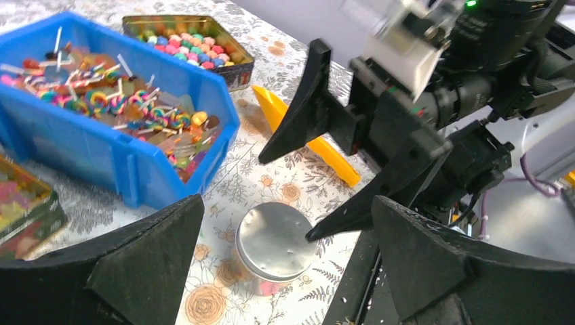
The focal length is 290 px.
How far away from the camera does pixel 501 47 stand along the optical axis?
0.665ft

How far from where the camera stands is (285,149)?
11.34 inches

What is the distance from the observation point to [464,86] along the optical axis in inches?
9.25

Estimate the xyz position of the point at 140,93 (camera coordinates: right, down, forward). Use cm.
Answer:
(-18.3, -9.0, 35.8)

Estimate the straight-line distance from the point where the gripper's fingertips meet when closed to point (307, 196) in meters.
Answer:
0.280

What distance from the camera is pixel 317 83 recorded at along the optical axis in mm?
245

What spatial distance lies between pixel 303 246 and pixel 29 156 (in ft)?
1.052

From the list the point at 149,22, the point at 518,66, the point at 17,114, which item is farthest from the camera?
the point at 149,22

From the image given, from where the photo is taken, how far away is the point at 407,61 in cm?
18.5

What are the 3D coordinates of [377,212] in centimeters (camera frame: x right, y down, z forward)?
(4.3, 2.2, 14.0)

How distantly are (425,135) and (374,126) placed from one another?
5.3 cm

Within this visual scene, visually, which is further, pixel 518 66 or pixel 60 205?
pixel 60 205

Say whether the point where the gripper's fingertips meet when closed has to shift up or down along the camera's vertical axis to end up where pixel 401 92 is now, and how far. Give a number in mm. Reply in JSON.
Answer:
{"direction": "up", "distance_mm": 68}

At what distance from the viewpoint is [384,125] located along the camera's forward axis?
21.2 cm

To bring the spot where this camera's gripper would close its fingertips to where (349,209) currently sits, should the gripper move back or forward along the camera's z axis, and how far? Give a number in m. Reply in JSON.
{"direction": "forward", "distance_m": 0.068}

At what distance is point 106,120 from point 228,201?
17.4 cm

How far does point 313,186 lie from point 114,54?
0.319 m

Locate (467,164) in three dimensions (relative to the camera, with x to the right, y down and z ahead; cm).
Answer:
(24.9, -0.1, 40.4)

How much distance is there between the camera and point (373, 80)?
0.210 meters

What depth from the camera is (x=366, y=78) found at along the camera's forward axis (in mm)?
216

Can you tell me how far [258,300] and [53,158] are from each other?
0.270m

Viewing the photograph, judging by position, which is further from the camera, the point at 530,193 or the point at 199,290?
the point at 530,193

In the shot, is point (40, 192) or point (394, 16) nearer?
point (394, 16)

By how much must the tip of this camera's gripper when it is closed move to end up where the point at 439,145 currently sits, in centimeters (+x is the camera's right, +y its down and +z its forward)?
(8.9, -3.1, 1.9)

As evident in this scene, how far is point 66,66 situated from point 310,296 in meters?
0.379

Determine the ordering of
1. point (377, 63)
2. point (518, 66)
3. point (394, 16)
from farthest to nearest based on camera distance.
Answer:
1. point (518, 66)
2. point (377, 63)
3. point (394, 16)

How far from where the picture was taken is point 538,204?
2.019ft
